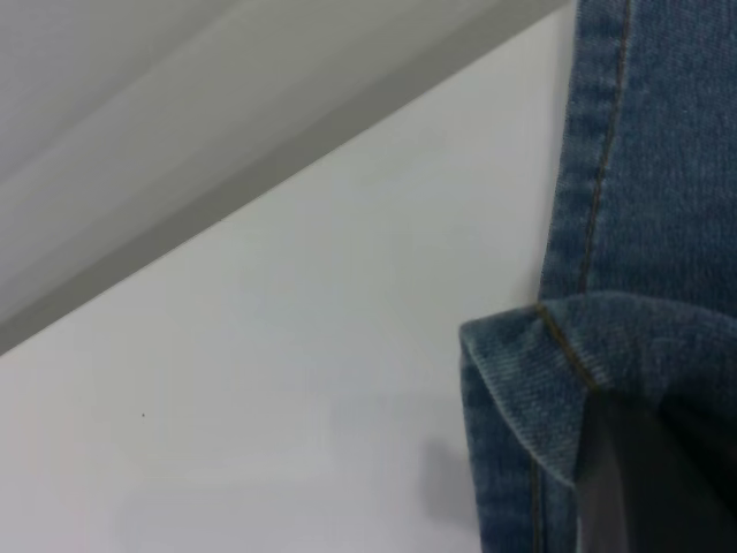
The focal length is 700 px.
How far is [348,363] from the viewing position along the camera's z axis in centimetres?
24.9

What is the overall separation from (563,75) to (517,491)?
0.447 feet

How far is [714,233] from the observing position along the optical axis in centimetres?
20.7

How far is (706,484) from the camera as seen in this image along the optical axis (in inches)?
3.73

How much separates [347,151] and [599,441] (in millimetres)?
166

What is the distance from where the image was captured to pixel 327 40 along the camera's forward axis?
286 millimetres

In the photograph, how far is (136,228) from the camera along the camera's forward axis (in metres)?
0.301

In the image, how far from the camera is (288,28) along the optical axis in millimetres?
286

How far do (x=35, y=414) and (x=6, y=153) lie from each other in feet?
0.361

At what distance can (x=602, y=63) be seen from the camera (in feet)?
0.755

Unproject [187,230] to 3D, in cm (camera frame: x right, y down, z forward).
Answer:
(-7.8, -2.2, 29.1)

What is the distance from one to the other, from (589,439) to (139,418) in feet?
0.644

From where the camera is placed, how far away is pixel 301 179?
0.872 ft

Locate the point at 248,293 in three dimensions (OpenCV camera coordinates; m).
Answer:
(-0.048, 0.003, 0.266)

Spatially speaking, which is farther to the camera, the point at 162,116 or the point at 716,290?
the point at 162,116

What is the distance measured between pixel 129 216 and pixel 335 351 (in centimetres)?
11.6

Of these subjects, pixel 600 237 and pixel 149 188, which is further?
pixel 149 188

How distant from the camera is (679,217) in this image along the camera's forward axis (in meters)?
0.210

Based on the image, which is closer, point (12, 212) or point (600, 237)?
point (600, 237)

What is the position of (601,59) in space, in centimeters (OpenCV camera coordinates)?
(7.3, -7.3, 23.1)
